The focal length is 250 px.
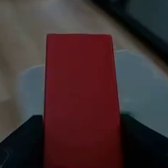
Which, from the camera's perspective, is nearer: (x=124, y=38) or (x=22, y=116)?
(x=22, y=116)

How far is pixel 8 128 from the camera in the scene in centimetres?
27.7

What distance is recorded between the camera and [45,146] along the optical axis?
3.59 inches

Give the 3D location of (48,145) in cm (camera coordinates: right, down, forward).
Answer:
(-1.3, 2.2, 9.2)

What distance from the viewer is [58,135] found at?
0.093 metres

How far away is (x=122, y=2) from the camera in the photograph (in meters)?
0.579

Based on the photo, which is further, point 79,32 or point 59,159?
point 79,32

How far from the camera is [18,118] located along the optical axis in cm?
29.0

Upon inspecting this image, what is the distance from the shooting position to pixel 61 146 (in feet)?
0.302

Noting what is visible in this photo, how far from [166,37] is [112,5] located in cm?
179.8

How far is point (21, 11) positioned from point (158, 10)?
7.646 ft

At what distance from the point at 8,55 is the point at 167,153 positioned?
336mm

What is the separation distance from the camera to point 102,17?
1.678ft

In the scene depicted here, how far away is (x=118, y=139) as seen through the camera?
9.5cm

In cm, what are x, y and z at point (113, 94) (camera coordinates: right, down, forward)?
(1.1, 0.4, 10.3)

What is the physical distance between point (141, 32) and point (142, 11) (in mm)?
2192

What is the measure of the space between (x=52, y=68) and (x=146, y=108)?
199 millimetres

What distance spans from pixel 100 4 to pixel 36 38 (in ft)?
0.624

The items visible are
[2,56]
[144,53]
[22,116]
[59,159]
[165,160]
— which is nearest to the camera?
[165,160]

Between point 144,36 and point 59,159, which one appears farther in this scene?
point 144,36

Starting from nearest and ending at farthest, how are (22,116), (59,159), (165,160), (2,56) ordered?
(165,160), (59,159), (22,116), (2,56)

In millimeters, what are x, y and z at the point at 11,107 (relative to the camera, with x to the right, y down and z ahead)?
(-89, 28, 301)

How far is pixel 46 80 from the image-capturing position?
0.337 ft
